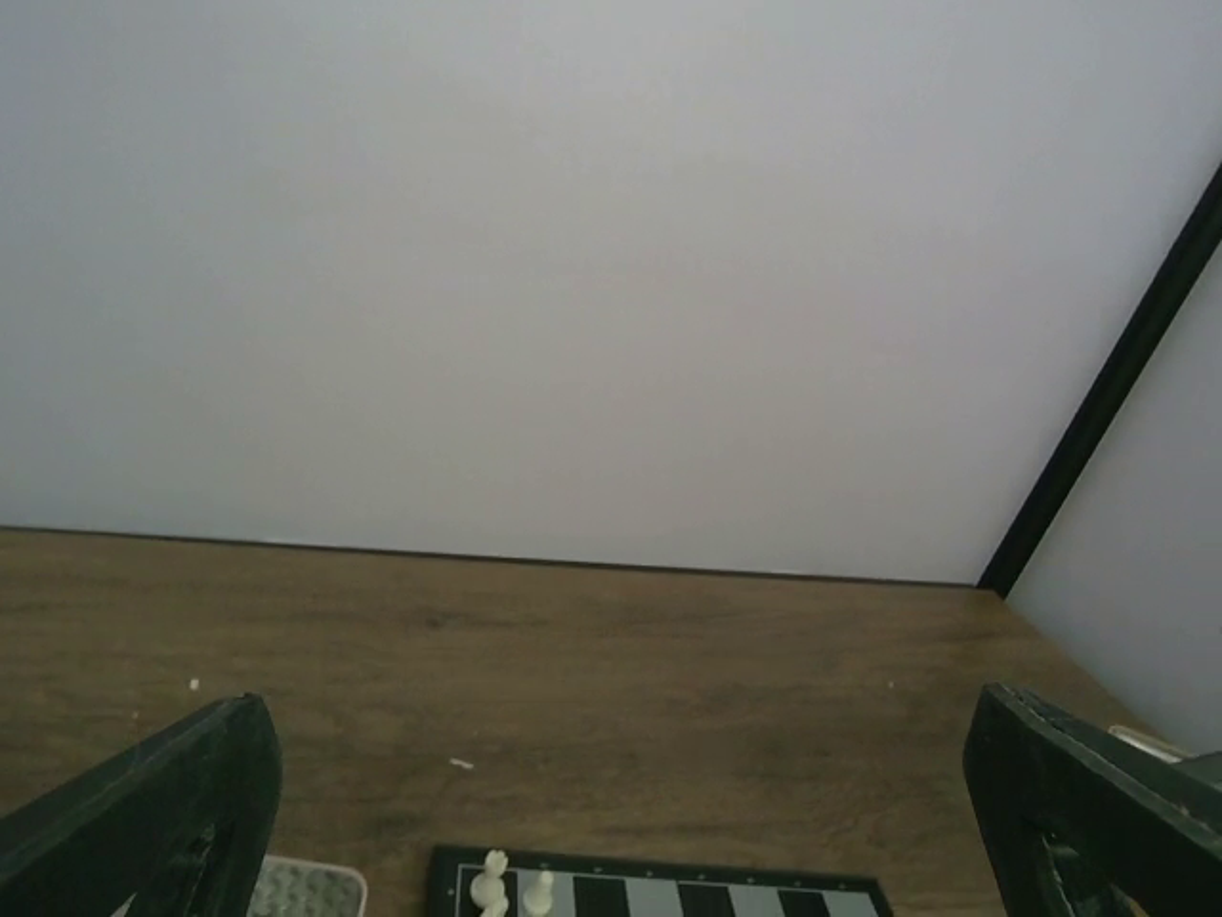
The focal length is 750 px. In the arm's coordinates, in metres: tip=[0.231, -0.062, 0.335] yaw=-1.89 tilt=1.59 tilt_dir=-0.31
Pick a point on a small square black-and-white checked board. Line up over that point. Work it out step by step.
Small square black-and-white checked board: at (596, 887)
Going straight down, the gripper lands: below the image
Error right in the image ≈ 0.070 m
Error up in the image ≈ 0.217 m
Image right, in the arm's axes = (cos(yaw), sin(yaw)) = (cos(-1.89), sin(-1.89)) = (-0.314, -0.949)
Image up, in the arm's axes = (-sin(yaw), cos(yaw)) = (0.949, -0.314)
Move = error right × image right + error up × image up = 0.070 × (-0.314, -0.949) + 0.217 × (0.949, -0.314) = (0.184, -0.135) m
New position = tip + move = (0.231, -0.062) + (0.184, -0.135) = (0.415, -0.197) m
Length of the move = √(0.184² + (-0.135)²) = 0.228 m
Lined up to begin with (within 0.02 m)? 0.228 ≥ 0.02, so no
